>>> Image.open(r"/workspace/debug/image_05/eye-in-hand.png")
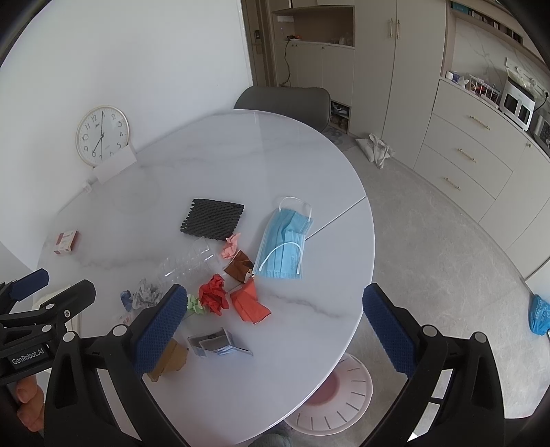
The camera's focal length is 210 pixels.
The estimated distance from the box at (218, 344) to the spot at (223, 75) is 40.4 in.
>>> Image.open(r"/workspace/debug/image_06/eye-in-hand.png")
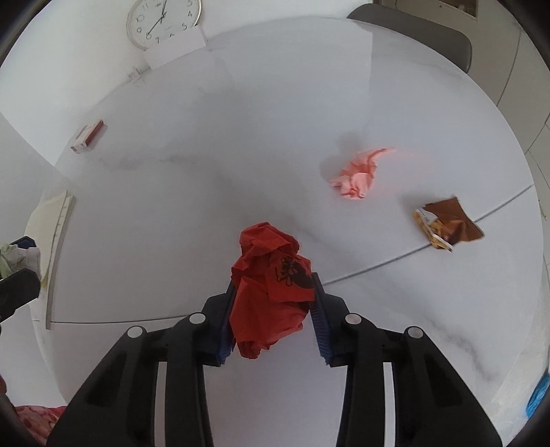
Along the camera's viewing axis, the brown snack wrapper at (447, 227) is 5.1 in out.
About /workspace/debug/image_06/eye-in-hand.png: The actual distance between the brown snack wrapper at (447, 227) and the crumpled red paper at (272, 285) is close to 5.9 in.
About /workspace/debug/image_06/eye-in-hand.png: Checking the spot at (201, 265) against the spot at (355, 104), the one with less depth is the spot at (201, 265).
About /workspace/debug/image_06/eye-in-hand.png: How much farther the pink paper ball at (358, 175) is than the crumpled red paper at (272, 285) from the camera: 2.5 in.
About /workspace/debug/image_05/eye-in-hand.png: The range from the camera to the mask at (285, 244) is 15.0 in.
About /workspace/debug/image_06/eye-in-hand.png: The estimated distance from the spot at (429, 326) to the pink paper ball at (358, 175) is 5.3 in.
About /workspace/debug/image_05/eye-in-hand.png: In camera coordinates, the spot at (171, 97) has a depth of 27.9 in.
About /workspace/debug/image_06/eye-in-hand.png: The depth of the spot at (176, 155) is 9.3 in.
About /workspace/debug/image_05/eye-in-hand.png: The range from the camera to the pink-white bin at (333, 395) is 19.8 in.
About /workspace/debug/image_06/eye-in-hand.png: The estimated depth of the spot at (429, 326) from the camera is 4.7 in.
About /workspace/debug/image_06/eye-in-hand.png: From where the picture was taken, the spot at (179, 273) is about 6.9 in away.
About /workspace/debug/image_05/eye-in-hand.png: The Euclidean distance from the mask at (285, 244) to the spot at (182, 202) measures 12.5 in.
